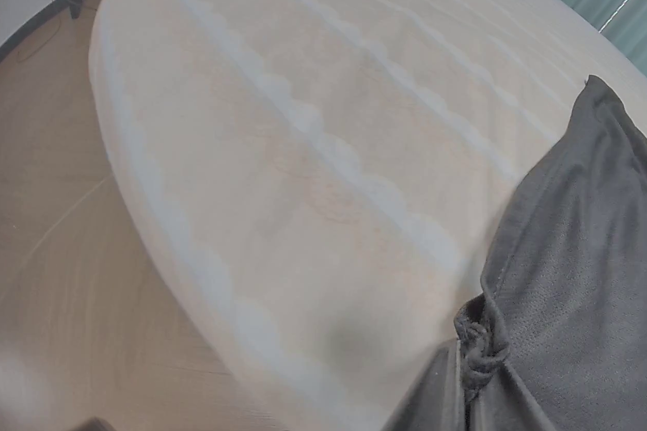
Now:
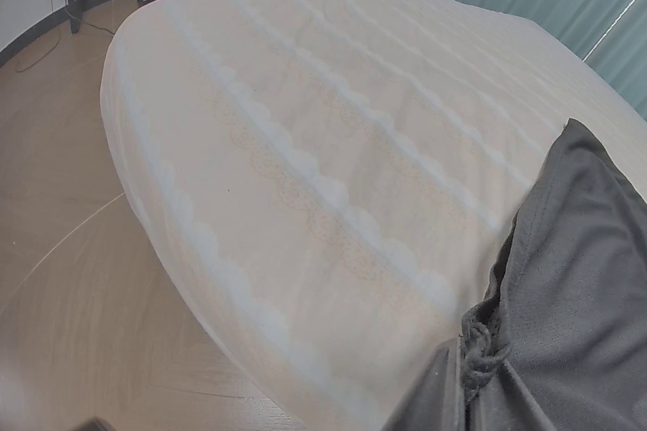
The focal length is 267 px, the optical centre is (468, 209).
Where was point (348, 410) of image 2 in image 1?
[302, 400]
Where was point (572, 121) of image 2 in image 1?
[593, 77]
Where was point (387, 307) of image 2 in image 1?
[362, 260]
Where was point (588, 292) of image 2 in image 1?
[620, 257]
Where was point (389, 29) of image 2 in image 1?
out of view
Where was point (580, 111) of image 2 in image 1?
[598, 71]
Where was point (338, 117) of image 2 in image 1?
[322, 44]
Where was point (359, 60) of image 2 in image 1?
out of view
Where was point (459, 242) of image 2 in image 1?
[464, 184]
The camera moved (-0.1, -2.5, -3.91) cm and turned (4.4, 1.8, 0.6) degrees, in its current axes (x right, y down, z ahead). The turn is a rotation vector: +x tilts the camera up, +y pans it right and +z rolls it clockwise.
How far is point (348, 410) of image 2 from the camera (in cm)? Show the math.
Same point in image 1: (302, 400)
Lens distortion: too large to triangulate
Depth by eye: about 10.2 cm
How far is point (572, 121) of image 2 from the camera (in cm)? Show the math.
Same point in image 1: (593, 77)
Lens distortion: too large to triangulate
Depth by eye: about 38.9 cm
